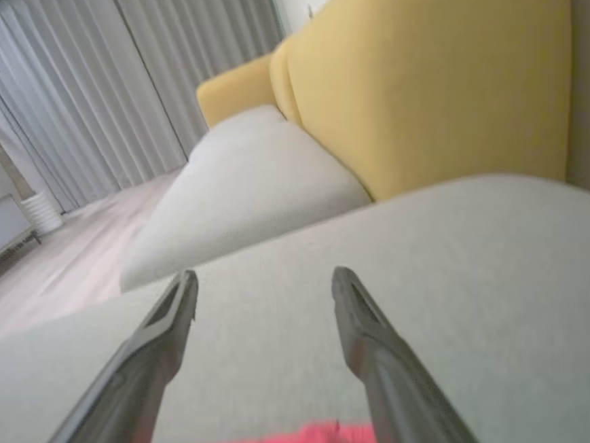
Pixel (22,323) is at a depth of 1.39 metres.
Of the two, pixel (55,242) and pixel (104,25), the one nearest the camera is pixel (55,242).
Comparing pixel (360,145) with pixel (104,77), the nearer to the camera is pixel (360,145).
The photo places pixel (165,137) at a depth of 3.67 metres.
